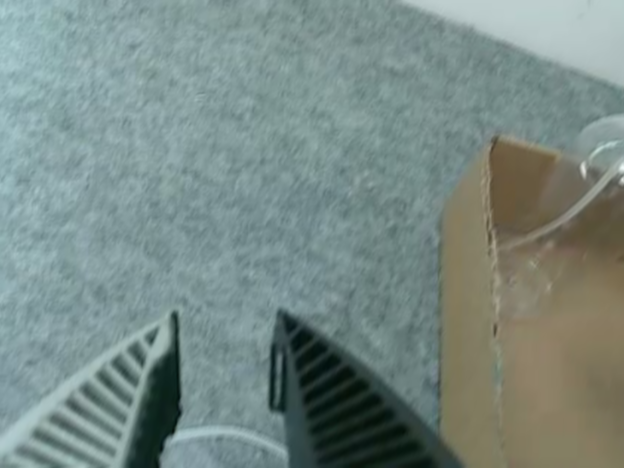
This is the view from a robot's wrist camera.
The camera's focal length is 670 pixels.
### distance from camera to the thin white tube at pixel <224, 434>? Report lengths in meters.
0.224 m

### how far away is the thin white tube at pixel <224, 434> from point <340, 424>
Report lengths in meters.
0.130 m

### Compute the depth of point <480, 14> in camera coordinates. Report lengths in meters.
0.471 m

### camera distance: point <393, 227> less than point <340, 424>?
no

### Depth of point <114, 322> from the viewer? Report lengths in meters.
0.237 m

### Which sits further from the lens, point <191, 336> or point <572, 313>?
point <572, 313>

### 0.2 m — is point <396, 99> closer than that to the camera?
no

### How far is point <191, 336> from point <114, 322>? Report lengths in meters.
0.028 m

